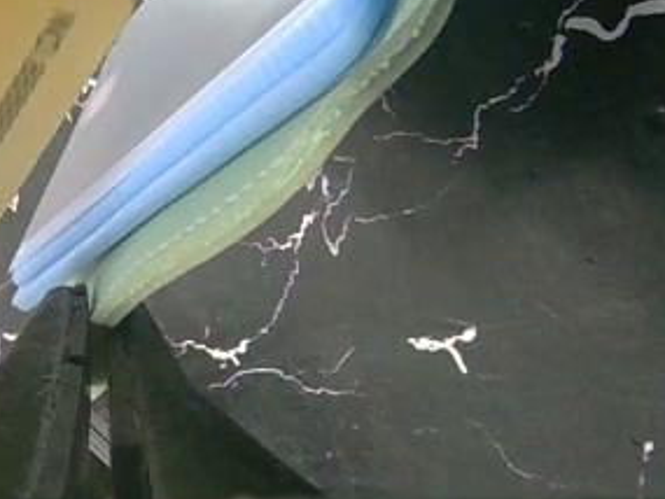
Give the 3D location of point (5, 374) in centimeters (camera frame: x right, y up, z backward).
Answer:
(-3.5, -1.4, -10.5)

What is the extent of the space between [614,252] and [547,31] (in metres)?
0.032

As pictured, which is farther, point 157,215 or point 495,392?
point 495,392

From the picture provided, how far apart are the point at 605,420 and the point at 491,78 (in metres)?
0.054

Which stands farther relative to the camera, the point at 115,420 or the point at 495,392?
the point at 495,392

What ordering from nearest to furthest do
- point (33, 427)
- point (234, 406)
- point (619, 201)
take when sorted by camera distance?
point (33, 427) < point (619, 201) < point (234, 406)

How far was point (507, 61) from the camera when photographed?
6.04 inches

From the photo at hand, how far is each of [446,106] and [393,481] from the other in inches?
3.14

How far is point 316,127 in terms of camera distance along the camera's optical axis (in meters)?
0.106

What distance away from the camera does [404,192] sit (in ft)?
0.579

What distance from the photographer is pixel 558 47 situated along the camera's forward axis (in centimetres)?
14.6

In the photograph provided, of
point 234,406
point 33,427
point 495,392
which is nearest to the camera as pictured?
point 33,427

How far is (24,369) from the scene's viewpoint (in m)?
0.106

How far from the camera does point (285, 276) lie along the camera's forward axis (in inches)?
8.20

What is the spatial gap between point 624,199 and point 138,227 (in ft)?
0.218

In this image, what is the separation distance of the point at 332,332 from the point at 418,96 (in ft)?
0.186

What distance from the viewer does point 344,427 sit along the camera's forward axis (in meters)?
0.212

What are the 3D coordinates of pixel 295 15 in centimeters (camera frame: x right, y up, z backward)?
(-0.4, 2.4, -10.4)

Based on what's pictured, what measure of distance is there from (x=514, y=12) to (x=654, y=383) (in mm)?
56

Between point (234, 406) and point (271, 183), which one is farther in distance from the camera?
point (234, 406)

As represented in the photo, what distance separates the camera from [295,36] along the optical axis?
103 millimetres

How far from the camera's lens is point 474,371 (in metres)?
0.180

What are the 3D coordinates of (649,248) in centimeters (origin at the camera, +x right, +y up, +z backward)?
(4.2, 0.0, -14.8)
